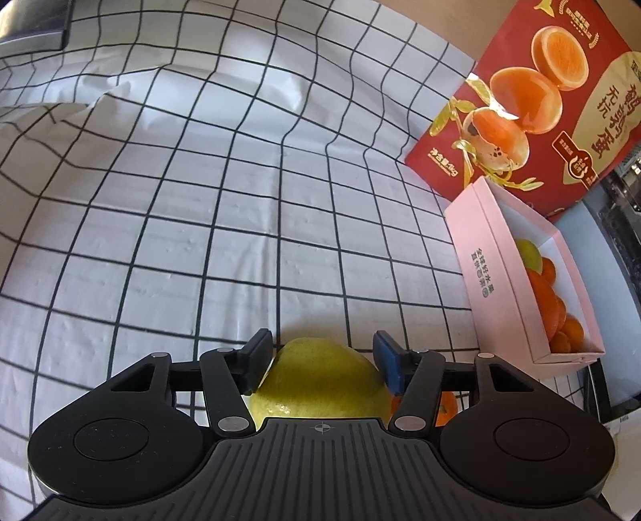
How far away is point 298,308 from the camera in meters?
0.19

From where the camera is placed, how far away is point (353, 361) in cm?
11.3

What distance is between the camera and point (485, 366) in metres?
0.08

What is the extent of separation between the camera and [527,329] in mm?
187

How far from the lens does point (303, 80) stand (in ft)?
0.79

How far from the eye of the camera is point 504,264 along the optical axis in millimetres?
225

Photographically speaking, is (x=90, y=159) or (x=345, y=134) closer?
(x=90, y=159)

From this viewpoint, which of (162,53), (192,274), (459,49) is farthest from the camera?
(459,49)

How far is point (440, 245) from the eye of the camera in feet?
0.94

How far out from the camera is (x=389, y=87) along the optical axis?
307 millimetres

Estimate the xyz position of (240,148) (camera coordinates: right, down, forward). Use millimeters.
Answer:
(-71, -102, 246)

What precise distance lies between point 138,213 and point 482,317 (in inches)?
11.24

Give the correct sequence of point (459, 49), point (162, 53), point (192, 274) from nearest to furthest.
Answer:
point (192, 274), point (162, 53), point (459, 49)

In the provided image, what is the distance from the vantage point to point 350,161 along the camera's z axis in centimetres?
29.9

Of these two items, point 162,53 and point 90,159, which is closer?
point 90,159

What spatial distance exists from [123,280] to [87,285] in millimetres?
24

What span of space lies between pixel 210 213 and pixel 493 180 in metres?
0.30

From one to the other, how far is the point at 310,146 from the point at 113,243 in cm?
20.2

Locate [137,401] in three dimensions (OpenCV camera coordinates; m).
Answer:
(-0.048, 0.036, 0.061)

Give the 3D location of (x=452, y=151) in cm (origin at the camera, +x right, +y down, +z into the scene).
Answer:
(15.1, -12.8, 30.3)

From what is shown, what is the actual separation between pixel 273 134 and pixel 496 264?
0.24 m

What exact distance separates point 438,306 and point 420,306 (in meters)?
0.02

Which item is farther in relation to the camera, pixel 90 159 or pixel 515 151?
pixel 515 151
